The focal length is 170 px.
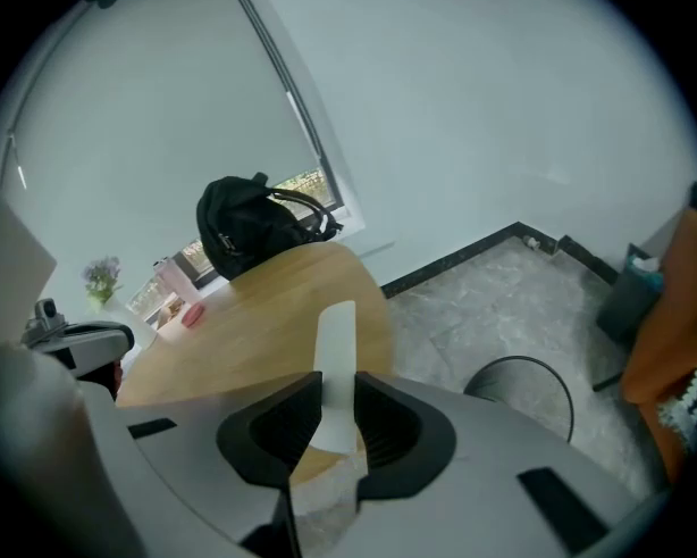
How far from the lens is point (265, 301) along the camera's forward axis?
11.75 inches

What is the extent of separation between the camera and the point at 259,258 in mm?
447

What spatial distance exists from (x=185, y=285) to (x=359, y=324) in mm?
767

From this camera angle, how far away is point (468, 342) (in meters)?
0.505

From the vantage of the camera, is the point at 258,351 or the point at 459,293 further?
the point at 459,293

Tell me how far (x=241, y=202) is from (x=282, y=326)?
1.154 feet

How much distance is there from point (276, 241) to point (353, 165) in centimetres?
30.4

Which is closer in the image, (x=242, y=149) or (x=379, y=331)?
(x=379, y=331)

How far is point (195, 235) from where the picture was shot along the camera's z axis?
589mm

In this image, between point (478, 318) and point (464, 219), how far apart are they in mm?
413

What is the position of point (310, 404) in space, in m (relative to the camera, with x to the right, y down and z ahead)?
(-0.022, 0.073, 0.084)

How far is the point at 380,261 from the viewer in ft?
2.160

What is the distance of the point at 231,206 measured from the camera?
35.9cm

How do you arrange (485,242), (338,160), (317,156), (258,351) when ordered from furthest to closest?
(485,242)
(317,156)
(338,160)
(258,351)

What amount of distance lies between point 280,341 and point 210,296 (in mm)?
408

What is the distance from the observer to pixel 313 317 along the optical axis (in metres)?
0.224

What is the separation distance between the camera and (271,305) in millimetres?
281

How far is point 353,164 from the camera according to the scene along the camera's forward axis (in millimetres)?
434

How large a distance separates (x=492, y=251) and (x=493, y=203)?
0.268 meters

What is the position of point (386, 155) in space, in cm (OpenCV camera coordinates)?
(11.3, -36.2, 43.7)

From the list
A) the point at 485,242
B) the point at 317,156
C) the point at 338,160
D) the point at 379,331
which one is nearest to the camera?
the point at 379,331

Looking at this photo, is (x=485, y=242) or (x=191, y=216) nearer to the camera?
(x=191, y=216)

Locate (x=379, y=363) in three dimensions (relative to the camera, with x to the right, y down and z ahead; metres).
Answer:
(0.030, 0.079, 0.150)
